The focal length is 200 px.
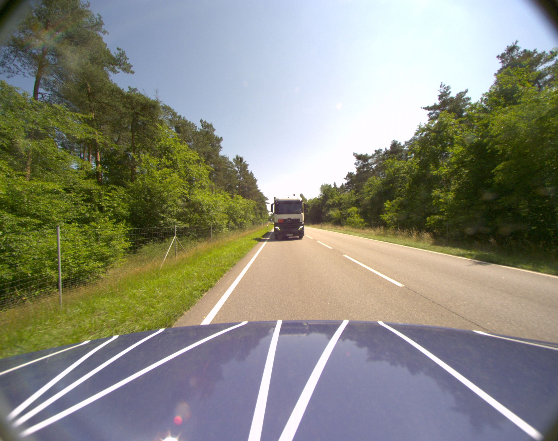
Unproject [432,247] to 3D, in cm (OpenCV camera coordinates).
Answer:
(789, 128, 1012)

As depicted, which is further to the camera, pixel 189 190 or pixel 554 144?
pixel 189 190

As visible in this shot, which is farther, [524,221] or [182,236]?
[182,236]

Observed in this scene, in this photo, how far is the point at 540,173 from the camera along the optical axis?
8.39 m

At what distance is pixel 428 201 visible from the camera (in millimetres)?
20188

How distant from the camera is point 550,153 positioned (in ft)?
28.1

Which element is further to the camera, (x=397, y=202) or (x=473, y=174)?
(x=397, y=202)

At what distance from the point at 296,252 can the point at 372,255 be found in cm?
353

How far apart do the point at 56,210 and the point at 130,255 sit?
19.0 feet

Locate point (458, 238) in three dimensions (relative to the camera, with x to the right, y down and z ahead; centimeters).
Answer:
(1106, 98, 1215)

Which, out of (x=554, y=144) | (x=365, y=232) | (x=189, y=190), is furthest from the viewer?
(x=365, y=232)

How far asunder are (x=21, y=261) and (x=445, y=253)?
1579 centimetres

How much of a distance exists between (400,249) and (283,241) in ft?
26.5

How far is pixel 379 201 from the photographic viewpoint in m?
27.8

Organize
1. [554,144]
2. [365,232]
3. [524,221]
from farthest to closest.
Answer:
[365,232]
[524,221]
[554,144]

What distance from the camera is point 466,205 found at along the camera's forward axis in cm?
1231

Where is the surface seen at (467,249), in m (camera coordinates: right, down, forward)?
(9.19, 1.29, 9.61)

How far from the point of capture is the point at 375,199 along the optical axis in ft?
94.3

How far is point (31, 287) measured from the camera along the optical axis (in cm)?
564

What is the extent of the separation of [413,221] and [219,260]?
1640 cm

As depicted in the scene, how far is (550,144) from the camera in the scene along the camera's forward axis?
7.54 m

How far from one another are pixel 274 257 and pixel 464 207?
13044 millimetres

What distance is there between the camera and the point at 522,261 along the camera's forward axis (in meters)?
7.01
